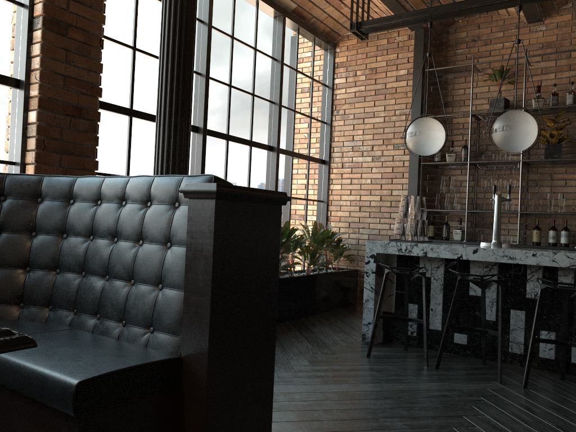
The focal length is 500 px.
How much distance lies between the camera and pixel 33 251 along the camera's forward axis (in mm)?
2436

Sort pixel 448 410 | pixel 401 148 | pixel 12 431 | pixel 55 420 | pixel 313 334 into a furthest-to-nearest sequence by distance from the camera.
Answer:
pixel 401 148, pixel 313 334, pixel 448 410, pixel 12 431, pixel 55 420

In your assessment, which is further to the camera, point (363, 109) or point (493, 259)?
point (363, 109)

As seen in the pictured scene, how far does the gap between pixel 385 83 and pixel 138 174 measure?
358 cm

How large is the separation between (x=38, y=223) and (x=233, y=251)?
1.17 m

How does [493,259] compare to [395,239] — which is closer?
[493,259]

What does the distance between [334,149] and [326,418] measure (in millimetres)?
4601

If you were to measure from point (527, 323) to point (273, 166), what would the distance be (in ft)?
10.3

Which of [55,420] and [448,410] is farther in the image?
[448,410]

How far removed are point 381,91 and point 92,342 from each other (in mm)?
5291

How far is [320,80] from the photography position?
22.0ft

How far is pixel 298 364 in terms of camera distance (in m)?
3.62

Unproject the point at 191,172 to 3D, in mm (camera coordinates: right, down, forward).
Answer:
(-918, -409, 4747)

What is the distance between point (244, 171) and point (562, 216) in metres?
3.58

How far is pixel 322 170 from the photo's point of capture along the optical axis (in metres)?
6.80

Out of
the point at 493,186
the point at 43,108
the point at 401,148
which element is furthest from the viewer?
the point at 401,148

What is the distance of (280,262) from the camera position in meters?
5.00

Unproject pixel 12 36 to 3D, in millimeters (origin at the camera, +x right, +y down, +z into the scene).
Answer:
(-1839, -1197, 3332)

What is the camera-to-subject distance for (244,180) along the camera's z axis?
541 cm

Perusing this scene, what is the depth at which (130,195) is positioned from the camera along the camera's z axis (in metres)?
2.27

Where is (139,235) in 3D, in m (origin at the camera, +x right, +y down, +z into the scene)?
(-0.65, 0.09, 2.19)

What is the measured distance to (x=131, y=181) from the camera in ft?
7.55

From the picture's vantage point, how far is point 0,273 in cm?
242
